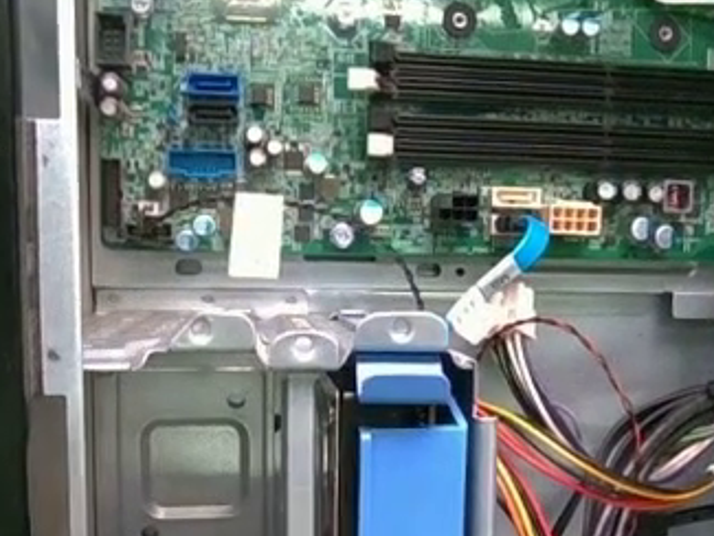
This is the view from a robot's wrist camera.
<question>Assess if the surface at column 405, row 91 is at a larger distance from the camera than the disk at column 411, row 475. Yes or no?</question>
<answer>Yes.</answer>
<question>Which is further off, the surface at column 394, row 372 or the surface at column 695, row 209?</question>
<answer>The surface at column 695, row 209.</answer>
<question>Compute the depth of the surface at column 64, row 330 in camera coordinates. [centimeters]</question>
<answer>14.5 cm.</answer>
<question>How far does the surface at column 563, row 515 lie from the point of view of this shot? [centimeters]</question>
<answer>32.2 cm.</answer>
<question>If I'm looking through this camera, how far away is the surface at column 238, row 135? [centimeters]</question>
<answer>29.5 cm.</answer>
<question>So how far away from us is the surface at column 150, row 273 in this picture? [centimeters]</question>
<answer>30.1 cm.</answer>
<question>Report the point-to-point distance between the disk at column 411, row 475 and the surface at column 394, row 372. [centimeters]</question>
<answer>2.2 cm.</answer>
